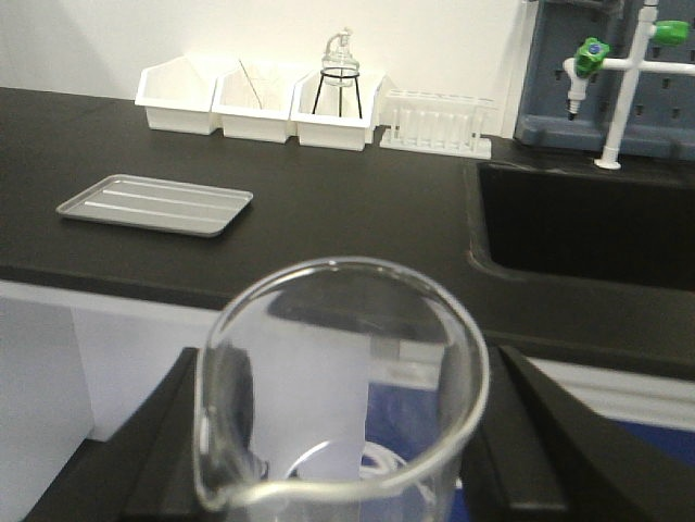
I'm wondering how far the surface at (x=641, y=414) is from the surface at (x=541, y=234). [inches] Roughly is fine. Just the number.
22
How much distance separates the camera from the surface at (x=541, y=234) in inches? Roughly is fine. Just the number.
41
What depth would a depth sensor at the camera report for the surface at (x=185, y=374) in inches? Roughly is fine. Just the number.
4
